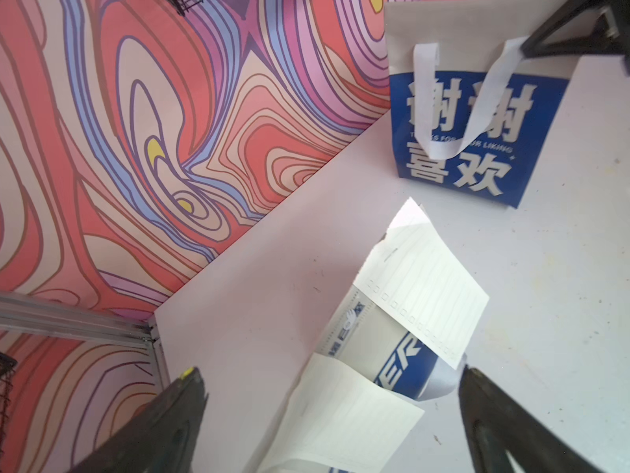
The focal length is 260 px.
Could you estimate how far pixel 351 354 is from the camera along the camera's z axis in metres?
0.198

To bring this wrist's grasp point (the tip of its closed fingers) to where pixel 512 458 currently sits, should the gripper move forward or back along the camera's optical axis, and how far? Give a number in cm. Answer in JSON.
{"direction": "back", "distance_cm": 2.1}

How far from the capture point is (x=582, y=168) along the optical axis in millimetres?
397

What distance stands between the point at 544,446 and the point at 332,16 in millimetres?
544

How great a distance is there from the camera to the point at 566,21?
0.216m

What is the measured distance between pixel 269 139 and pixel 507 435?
51.1 cm

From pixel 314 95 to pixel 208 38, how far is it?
20.0 centimetres

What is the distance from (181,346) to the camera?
52.6cm

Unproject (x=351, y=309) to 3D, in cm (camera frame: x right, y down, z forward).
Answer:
(2.6, 4.7, 18.3)

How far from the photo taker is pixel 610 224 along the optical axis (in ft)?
1.161

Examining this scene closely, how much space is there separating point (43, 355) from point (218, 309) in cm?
25.2

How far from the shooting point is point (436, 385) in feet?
0.818

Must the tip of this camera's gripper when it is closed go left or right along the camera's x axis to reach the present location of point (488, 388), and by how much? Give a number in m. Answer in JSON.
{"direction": "right", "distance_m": 0.048}

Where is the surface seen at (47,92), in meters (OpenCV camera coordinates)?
(-0.307, -0.156, 0.319)

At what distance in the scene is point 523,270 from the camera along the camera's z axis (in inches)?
14.61

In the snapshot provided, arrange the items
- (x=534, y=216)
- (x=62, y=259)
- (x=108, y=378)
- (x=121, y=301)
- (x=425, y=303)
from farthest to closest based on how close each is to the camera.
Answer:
(x=121, y=301) > (x=108, y=378) > (x=62, y=259) > (x=534, y=216) > (x=425, y=303)

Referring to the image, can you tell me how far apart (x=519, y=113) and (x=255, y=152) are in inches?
16.14

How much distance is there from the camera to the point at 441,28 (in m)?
0.288

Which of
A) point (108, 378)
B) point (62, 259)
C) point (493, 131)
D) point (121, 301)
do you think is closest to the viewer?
point (493, 131)

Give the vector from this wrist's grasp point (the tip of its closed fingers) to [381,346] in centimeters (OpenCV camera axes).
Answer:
(4.9, 3.4, 11.8)

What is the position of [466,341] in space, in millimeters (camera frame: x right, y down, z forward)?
(135, 87, 230)

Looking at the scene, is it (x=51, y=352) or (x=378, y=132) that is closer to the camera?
(x=51, y=352)

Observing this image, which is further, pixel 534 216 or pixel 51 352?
pixel 51 352

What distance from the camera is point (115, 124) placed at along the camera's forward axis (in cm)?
37.2

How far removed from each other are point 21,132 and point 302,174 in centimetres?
41.8

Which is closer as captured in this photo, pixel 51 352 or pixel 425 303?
pixel 425 303

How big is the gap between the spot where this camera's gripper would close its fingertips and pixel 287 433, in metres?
0.120
